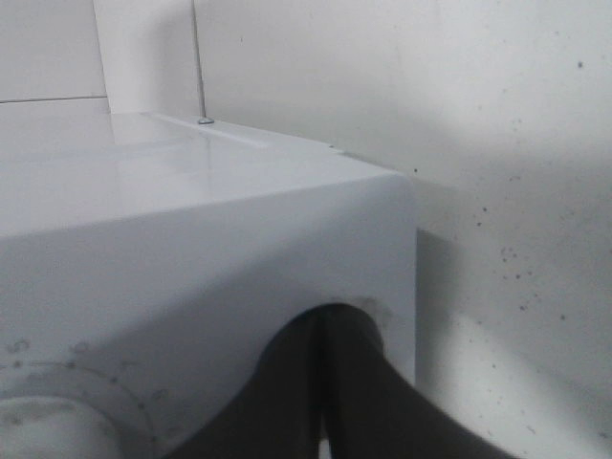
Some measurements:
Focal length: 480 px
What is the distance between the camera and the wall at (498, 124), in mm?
113 millimeters

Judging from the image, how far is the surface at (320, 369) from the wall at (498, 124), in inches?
2.7 inches

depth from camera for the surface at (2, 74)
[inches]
23.9 inches

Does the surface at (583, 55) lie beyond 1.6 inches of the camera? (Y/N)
Y

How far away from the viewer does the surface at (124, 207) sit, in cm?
9.2 centimeters

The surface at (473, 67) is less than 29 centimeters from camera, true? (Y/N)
Y

